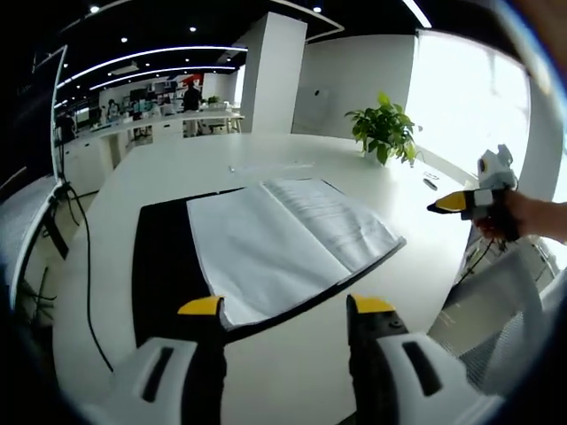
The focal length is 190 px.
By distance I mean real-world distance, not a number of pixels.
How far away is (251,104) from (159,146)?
223.0 cm

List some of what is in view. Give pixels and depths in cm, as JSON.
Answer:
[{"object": "potted plant", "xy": [385, 127], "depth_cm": 73.1}, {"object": "folder", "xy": [164, 266], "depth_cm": 22.0}]

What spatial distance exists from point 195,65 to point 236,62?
1.483 meters

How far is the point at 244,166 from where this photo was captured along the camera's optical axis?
0.576 m

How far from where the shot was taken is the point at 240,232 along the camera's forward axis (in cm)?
30.3

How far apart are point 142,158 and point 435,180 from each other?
164.9 cm

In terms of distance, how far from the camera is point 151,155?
612mm

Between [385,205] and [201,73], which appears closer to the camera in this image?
[385,205]

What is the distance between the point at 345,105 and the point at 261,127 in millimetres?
1466

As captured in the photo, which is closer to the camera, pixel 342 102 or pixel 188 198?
pixel 188 198

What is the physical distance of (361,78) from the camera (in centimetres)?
226.0

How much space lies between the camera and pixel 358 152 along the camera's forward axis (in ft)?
3.399

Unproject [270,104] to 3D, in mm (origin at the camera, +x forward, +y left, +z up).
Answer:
(2562, 244, 1698)

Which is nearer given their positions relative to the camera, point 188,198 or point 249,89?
point 188,198

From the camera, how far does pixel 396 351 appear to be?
4.8 centimetres

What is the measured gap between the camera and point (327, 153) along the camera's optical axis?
86.7cm

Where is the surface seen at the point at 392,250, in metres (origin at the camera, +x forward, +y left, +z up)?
(0.317, -0.206, -0.073)

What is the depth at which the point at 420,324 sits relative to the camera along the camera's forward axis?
0.182m
